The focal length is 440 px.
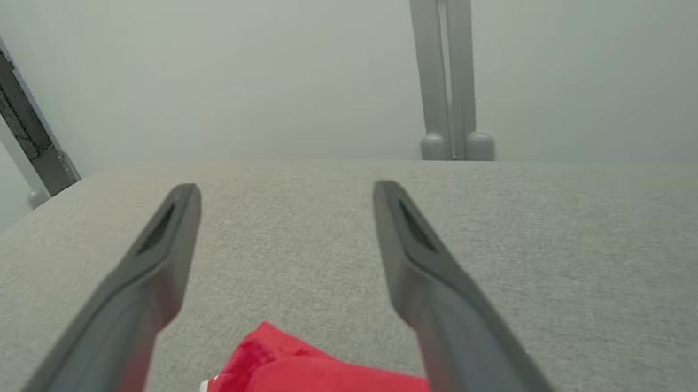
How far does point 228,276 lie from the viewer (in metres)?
0.327

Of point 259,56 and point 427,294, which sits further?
point 259,56

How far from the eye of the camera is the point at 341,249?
332 mm

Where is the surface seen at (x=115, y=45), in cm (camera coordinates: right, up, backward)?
(-48.0, 31.1, -82.2)

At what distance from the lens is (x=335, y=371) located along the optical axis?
190 millimetres

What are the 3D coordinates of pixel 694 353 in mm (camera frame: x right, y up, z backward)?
(160, -73, -234)

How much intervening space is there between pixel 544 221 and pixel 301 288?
172mm

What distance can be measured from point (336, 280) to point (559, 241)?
145 millimetres

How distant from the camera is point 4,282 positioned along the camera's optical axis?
1.242 feet

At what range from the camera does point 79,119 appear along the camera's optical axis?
38.89 inches

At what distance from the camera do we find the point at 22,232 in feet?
1.517

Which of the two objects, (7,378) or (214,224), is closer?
(7,378)

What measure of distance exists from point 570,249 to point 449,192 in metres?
0.100

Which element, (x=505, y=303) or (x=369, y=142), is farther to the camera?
(x=369, y=142)

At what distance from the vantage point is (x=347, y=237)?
344 mm

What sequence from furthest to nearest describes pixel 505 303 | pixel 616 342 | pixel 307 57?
pixel 307 57
pixel 505 303
pixel 616 342

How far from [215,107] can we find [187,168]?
364mm

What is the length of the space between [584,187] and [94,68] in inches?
36.82

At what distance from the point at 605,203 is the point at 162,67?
774 millimetres

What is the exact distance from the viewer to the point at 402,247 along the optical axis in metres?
0.091

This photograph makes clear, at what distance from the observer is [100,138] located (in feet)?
3.297

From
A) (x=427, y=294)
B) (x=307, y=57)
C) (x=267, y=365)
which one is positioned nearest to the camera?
(x=427, y=294)

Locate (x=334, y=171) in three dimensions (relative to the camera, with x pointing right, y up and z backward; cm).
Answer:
(-1.5, 2.5, -44.5)
